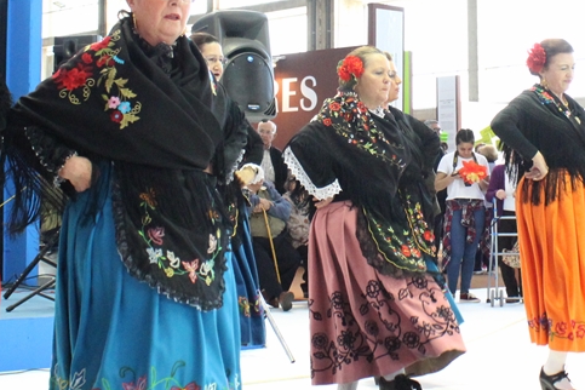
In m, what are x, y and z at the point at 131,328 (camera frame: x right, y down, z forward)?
(-0.36, 0.30, 2.82)

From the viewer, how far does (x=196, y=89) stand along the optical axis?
294 centimetres

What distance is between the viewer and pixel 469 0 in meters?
18.0

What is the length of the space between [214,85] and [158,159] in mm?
317

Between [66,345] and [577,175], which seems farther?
[577,175]

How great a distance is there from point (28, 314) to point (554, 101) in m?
2.96

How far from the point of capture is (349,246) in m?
4.59

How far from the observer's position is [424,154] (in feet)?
16.0

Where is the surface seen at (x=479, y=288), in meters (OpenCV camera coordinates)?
(1.76, 0.88, 11.58)

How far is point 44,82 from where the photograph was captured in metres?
2.93

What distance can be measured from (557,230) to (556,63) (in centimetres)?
72

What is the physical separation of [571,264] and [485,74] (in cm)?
1344

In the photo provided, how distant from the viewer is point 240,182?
3222 mm

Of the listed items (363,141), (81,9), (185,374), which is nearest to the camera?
(185,374)

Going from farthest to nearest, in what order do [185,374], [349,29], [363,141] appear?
[349,29], [363,141], [185,374]

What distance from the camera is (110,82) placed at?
285 cm

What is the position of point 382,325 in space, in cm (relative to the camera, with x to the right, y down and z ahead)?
(33, 47, 451)

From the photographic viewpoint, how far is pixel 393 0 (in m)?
19.3

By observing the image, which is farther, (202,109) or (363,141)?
(363,141)

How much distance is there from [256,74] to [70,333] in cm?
589

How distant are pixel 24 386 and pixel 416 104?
49.0 feet

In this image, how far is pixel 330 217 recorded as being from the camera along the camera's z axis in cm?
467
